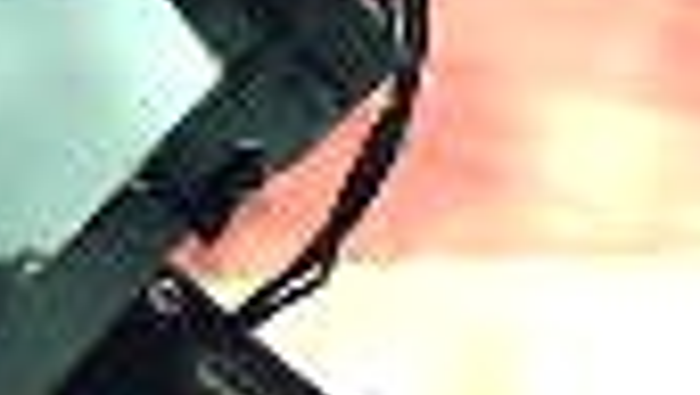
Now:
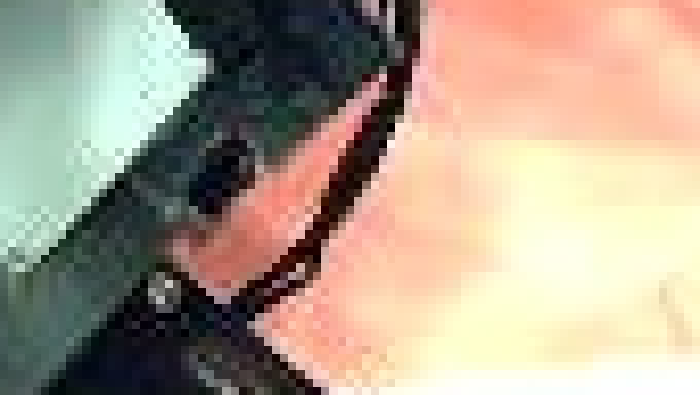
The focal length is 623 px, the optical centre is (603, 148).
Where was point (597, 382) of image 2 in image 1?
[672, 138]
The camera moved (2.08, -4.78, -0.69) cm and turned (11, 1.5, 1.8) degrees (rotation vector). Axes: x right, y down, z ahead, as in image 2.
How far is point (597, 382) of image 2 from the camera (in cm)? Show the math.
In image 1: (672, 138)
Lens distortion: too large to triangulate
Depth: about 21.6 cm
